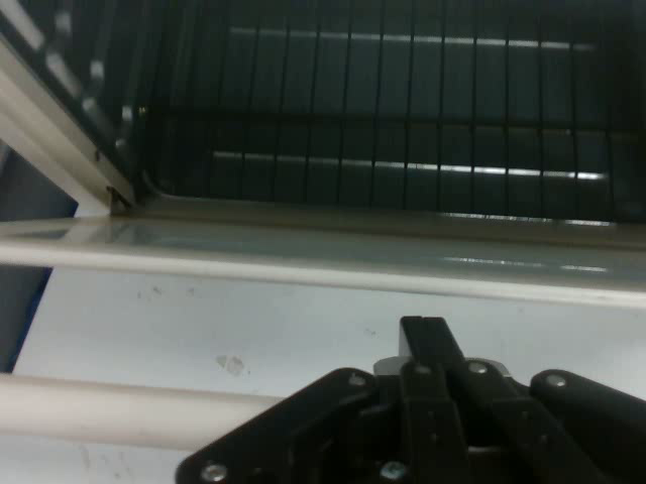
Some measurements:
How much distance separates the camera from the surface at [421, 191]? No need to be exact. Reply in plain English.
The surface at [421, 191] sits 45 cm from the camera.
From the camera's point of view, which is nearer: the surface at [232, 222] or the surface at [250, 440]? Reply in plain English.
Of the surface at [232, 222] and the surface at [250, 440], the lower depth value goes to the surface at [250, 440].
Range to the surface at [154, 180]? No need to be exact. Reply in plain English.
Looking through the camera, the surface at [154, 180] is about 44 cm away.
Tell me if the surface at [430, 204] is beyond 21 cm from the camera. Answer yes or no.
yes
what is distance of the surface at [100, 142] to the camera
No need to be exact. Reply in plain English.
The surface at [100, 142] appears at a camera distance of 36 cm.
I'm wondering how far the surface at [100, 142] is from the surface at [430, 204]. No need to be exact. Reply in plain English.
The real-world distance between the surface at [430, 204] and the surface at [100, 142] is approximately 23 cm.
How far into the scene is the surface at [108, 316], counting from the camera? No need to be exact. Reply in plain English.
Looking through the camera, the surface at [108, 316] is about 46 cm away.
